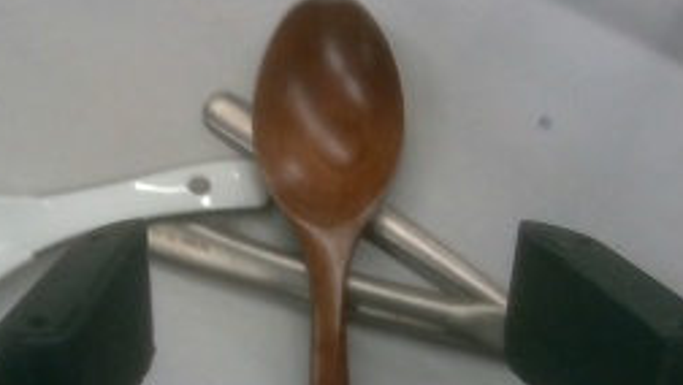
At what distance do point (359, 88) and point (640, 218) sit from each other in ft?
0.28

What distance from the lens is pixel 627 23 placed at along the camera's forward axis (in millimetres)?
192

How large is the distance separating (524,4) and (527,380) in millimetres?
133

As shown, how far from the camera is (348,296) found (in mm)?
153

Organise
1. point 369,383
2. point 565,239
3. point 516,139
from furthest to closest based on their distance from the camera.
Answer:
point 516,139
point 369,383
point 565,239

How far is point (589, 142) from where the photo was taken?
0.18m

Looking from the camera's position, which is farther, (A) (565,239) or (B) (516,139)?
(B) (516,139)

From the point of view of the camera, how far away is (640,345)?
7.5 cm

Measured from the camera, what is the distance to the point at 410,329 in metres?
0.15

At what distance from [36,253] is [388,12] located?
0.429 feet

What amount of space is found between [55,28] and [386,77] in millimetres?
119

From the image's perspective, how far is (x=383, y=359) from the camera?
0.509ft

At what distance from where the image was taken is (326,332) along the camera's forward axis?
14.4 centimetres

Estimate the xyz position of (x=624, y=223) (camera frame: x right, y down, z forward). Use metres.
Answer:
(0.076, 0.009, 0.168)

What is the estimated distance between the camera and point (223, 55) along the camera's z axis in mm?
191

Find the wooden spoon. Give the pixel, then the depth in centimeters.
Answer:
(326, 136), 15.4 centimeters

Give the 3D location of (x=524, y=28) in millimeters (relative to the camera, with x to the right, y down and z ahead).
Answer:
(56, -51, 192)

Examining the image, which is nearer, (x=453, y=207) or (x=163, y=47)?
(x=453, y=207)
